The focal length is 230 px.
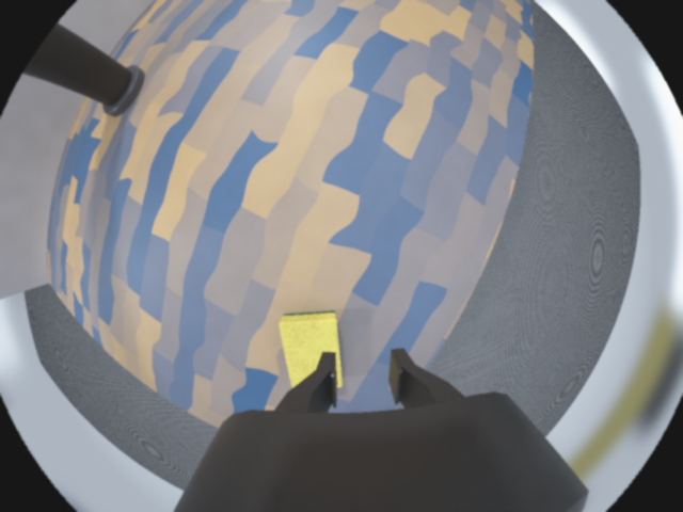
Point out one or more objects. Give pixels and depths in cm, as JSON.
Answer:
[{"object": "sponge", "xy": [308, 342], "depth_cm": 22.1}]

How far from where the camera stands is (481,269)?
249 millimetres

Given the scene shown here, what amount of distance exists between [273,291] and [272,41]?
1.041ft

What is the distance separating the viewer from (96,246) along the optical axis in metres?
0.212

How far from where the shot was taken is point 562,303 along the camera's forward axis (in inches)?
52.84

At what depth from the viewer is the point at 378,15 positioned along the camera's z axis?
0.190m

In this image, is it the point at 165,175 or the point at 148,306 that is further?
the point at 148,306

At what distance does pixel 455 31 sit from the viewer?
19.6 cm

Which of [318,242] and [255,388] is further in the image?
[255,388]

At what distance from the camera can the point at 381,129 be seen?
0.717 feet

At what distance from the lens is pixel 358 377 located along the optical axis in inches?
10.22

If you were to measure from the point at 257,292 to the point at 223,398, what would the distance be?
0.186 metres

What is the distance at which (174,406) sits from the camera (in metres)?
1.270

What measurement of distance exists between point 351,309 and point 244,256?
0.424ft

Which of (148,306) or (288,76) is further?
(148,306)

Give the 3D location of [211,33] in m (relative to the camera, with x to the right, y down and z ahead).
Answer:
(-0.188, -0.323, 0.178)

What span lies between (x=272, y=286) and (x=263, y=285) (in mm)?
11

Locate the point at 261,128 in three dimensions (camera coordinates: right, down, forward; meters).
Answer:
(-0.086, -0.138, 0.211)
